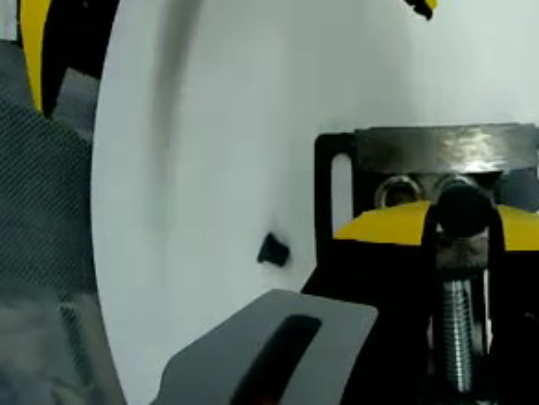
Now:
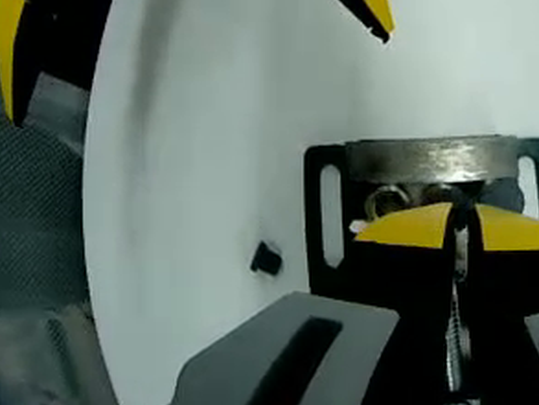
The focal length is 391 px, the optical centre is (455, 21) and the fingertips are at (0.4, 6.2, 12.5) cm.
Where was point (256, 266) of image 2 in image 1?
[263, 257]
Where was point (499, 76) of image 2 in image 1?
[522, 62]
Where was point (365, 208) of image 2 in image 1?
[374, 200]
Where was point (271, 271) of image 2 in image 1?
[278, 262]
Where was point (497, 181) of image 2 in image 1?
[515, 172]
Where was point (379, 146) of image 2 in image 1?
[391, 134]
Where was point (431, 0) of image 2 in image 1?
out of view
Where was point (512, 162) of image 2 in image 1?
[531, 152]
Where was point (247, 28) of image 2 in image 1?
[267, 15]
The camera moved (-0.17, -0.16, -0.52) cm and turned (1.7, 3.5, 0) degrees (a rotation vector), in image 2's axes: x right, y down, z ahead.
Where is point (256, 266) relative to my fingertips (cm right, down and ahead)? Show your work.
Same point in image 1: (263, 257)
Lens distortion: too large to triangulate
Depth: about 15.8 cm
Right of the camera: about -10.6 cm
Down from the camera: about 13.0 cm
Offset = (right, down, depth) - fingertips = (-10.6, 13.0, 15.8) - (0.4, 6.2, 12.5) = (-11.0, 6.8, 3.3) cm
Would the fingertips close on that exact spot? no
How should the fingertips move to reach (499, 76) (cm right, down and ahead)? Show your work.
Same point in image 1: (522, 62)
Lens distortion: small
With the camera's turn undone = (522, 62) rotated by (-1.7, -3.5, 0) degrees = (498, 73)
Shift in y = 73 - 76 = -3 px, too small to triangulate
Depth: about 23.1 cm
Right of the camera = (x - centre x) * depth / focal length = (499 - 455) * 23.1 / 391 = 2.6 cm
Down from the camera = (y - centre y) * depth / focal length = (76 - 21) * 23.1 / 391 = 3.2 cm
Offset = (right, down, depth) - fingertips = (2.6, 3.2, 23.1) - (0.4, 6.2, 12.5) = (2.2, -3.0, 10.6) cm
Would the fingertips close on that exact spot? no
